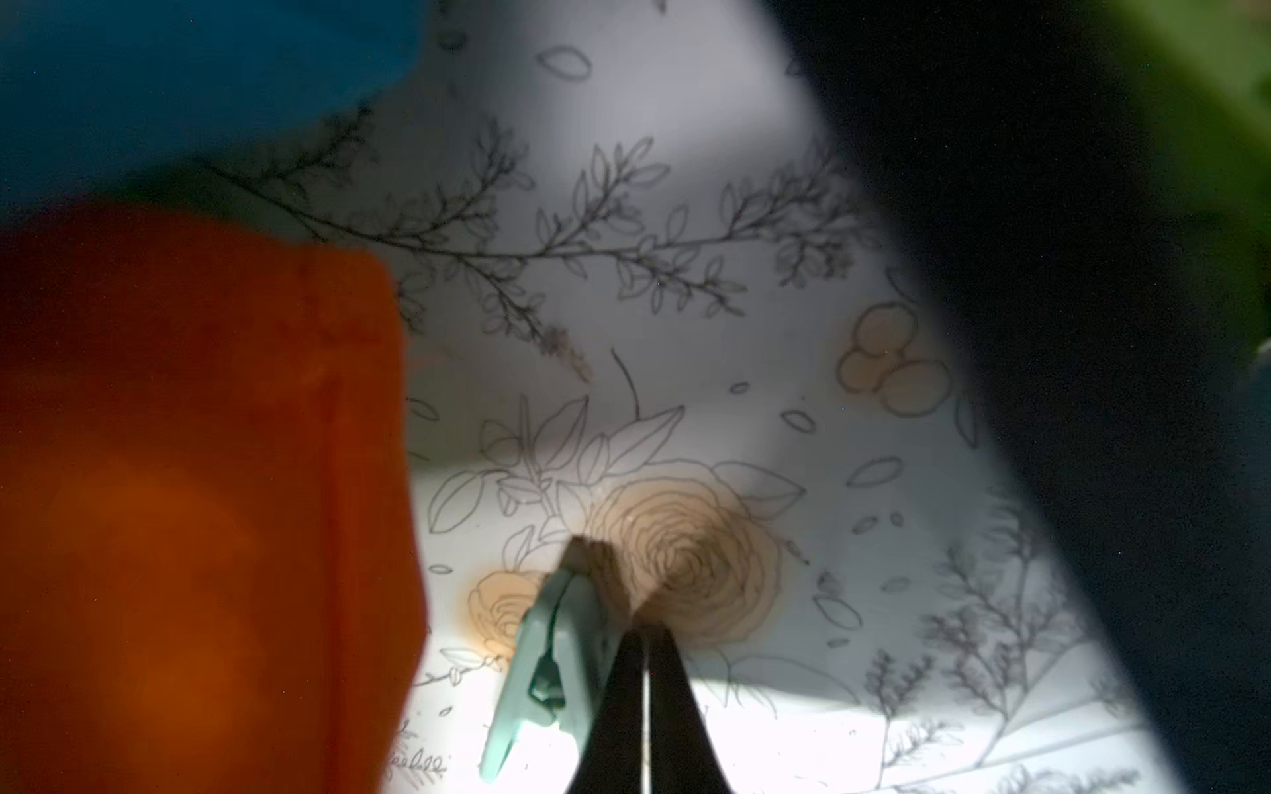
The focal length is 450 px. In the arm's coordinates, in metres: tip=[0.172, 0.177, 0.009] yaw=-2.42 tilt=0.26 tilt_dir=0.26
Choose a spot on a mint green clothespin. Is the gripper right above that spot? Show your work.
Mint green clothespin: at (566, 643)
Where the gripper would land: (644, 654)
Gap right in the image ~ -0.014 m
Gap up in the image ~ 0.010 m
Image right, in the arm's axes = (cos(yaw), sin(yaw)) = (cos(-2.42), sin(-2.42)) = (-0.751, -0.661)
Image up, in the arm's axes = (-sin(yaw), cos(yaw)) = (0.661, -0.751)
Move = gap right * image right + gap up * image up = -0.014 * (-0.751, -0.661) + 0.010 * (0.661, -0.751) = (0.017, 0.002) m
Target = tip + move = (0.172, 0.177) + (0.017, 0.002) = (0.189, 0.179) m
Distance to move = sqrt(0.017**2 + 0.002**2) = 0.017 m
Lined up (within 0.02 m)? 0.017 < 0.02, so yes
